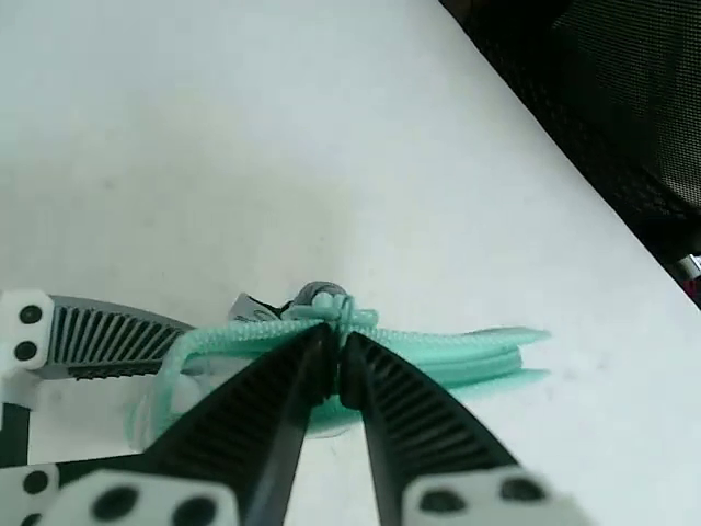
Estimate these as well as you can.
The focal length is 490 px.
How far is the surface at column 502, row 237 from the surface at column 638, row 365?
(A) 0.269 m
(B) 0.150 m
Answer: B
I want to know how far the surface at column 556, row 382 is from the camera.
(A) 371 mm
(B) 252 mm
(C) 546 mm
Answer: A
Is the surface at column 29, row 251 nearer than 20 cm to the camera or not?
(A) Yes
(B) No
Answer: B
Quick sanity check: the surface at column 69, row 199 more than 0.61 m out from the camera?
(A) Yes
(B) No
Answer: B
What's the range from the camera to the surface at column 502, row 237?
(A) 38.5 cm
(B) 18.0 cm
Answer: A
